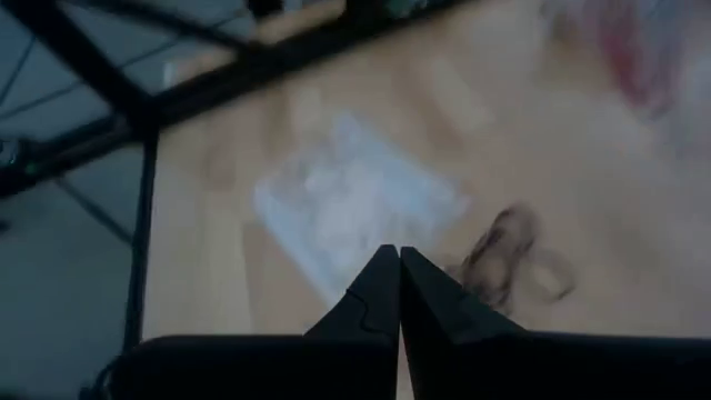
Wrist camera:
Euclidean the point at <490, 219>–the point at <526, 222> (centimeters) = 2.9
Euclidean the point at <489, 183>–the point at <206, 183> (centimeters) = 33.0
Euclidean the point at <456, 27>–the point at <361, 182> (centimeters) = 27.2
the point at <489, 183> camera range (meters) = 0.343
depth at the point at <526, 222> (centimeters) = 31.3
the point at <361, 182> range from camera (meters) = 0.381
